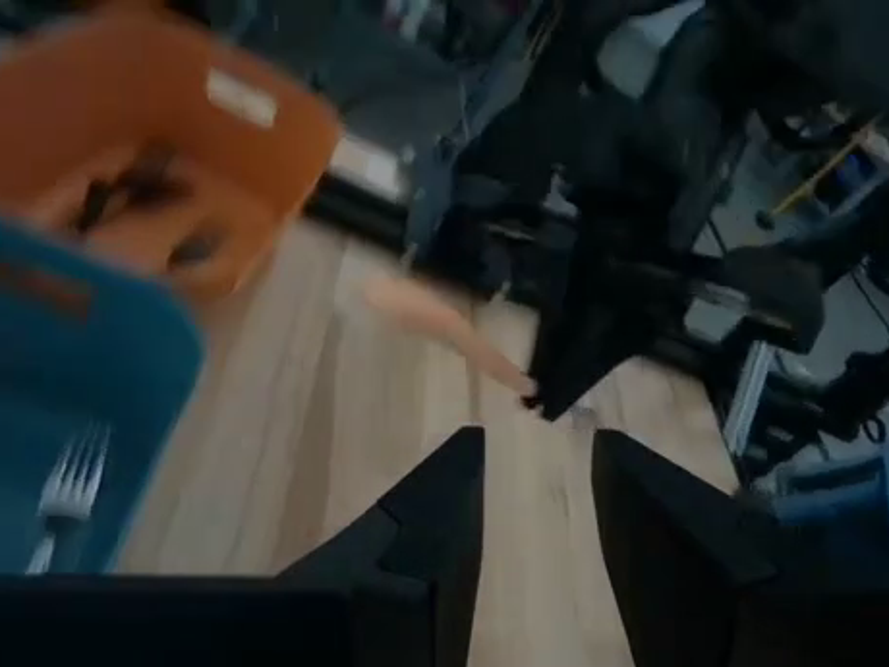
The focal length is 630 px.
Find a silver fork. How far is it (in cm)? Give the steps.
Position in the image: (70, 490)
Opposite edges: (43, 493), (91, 509)
Apparent span = √((91 - 43)² + (509 - 493)²) = 51 px
True span ≈ 2.6 cm
Distance from the camera = focal length × true span / apparent span = 630 × 2.6 / 51 = 32.1 cm
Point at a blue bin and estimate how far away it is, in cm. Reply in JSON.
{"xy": [60, 341], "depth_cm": 33.7}
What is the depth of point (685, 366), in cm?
77.7
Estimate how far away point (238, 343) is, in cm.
47.3
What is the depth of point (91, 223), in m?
0.472
